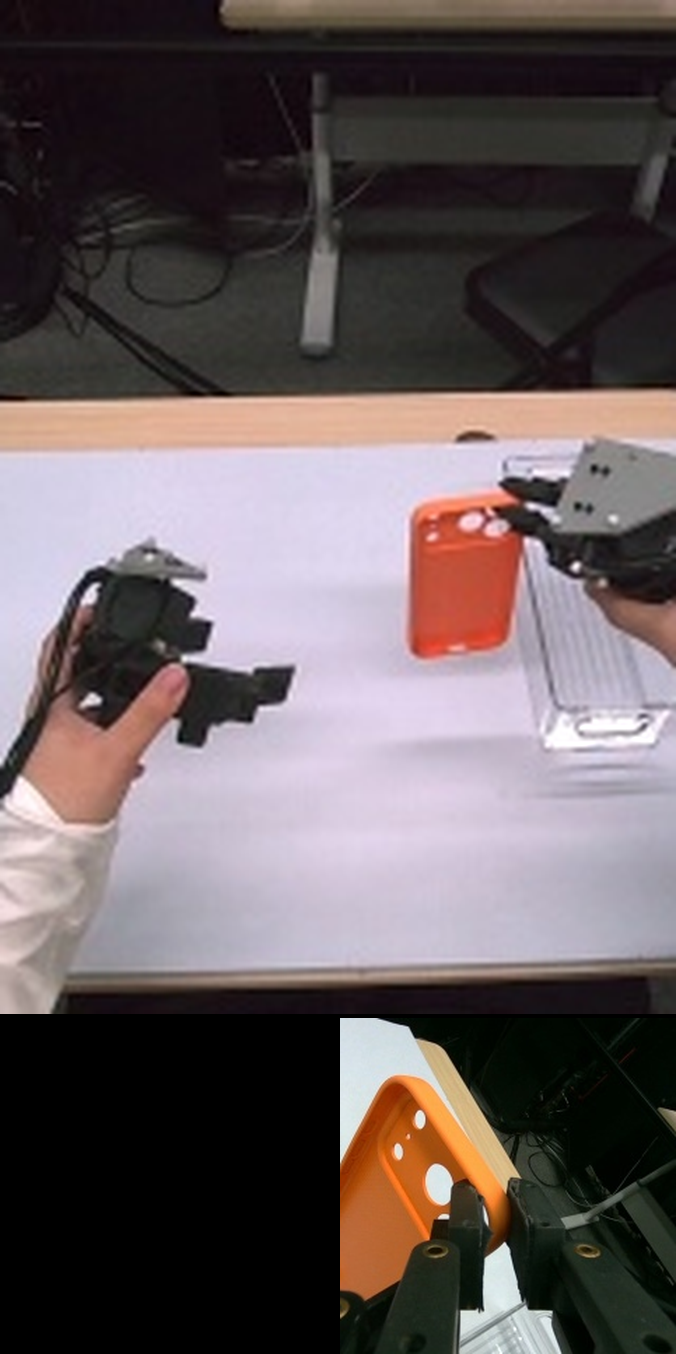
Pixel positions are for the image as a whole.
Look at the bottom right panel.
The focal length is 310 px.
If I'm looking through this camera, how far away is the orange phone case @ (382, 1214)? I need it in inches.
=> roughly 5.6 inches
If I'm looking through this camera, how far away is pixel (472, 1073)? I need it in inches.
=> roughly 67.2 inches
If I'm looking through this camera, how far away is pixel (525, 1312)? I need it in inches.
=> roughly 14.8 inches
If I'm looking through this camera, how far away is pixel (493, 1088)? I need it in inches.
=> roughly 68.7 inches
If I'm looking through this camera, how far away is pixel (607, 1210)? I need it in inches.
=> roughly 76.7 inches
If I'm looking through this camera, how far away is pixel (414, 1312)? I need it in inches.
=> roughly 2.0 inches
